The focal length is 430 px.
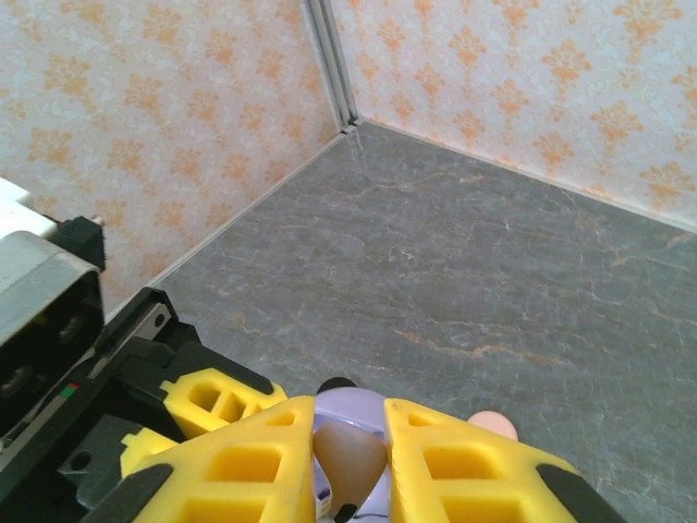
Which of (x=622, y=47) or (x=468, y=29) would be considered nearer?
(x=622, y=47)

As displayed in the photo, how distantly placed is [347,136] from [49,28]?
18.51 inches

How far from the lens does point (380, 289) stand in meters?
0.555

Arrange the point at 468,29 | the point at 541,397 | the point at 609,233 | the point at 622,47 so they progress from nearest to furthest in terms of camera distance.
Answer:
the point at 541,397 → the point at 622,47 → the point at 609,233 → the point at 468,29

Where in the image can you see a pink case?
[492,426]

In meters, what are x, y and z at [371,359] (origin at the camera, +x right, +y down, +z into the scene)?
(0.022, 0.117, 0.492)

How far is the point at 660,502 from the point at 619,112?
41.0 cm

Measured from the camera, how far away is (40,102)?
539 millimetres

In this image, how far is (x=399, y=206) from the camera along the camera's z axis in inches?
25.60

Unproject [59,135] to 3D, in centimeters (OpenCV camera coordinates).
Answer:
(-39.5, -16.4, 56.7)

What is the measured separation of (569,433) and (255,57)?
69.7 cm

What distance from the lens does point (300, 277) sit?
602mm

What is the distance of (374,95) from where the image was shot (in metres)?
0.807

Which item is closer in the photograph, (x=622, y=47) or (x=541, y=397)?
(x=541, y=397)

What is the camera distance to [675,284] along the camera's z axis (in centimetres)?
46.4

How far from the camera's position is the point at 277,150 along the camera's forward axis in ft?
2.701

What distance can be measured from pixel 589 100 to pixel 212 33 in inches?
21.41

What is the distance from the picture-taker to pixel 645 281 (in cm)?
47.5
